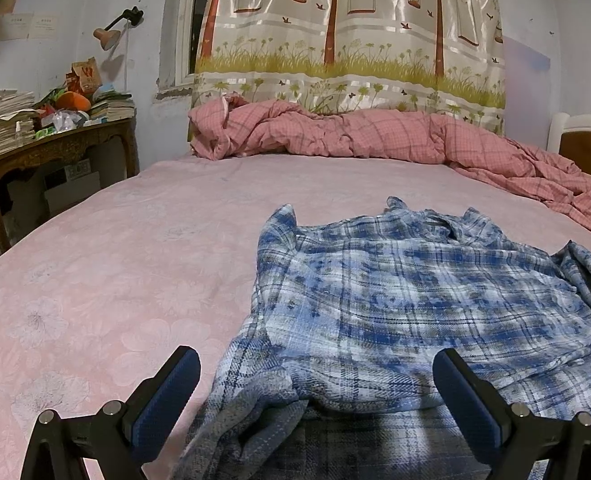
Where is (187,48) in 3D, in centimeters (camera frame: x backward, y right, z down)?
(-114.9, -59.5, -104.5)

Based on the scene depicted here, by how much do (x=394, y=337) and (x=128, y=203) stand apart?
1.640 feet

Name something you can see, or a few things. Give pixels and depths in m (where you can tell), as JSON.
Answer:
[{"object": "blue-and-white plaid shirt", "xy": [406, 310], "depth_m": 0.187}, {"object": "pink bed", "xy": [113, 283], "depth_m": 0.226}, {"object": "cluttered wooden side table", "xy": [46, 148]}, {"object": "rumpled pink checked quilt", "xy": [361, 134], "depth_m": 0.840}]

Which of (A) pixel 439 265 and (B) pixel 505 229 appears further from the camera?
(B) pixel 505 229

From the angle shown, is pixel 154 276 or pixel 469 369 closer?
pixel 469 369

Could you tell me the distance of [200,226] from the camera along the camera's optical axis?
34.8cm

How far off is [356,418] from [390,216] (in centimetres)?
27.8

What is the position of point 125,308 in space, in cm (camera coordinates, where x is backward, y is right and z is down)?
(-19.6, -14.4, 5.3)

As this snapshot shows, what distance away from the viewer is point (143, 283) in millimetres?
229

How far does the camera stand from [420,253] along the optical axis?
10.59 inches

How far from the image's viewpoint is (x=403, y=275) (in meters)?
0.229

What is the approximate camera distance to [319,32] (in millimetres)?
976

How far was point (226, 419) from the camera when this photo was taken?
0.085m

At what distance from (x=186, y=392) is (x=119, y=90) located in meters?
1.611

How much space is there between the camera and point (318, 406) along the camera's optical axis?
104 mm

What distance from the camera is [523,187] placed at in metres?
0.618

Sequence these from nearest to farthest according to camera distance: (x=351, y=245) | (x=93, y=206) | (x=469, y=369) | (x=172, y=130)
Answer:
(x=469, y=369) → (x=351, y=245) → (x=93, y=206) → (x=172, y=130)

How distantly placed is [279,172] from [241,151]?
30.4 cm
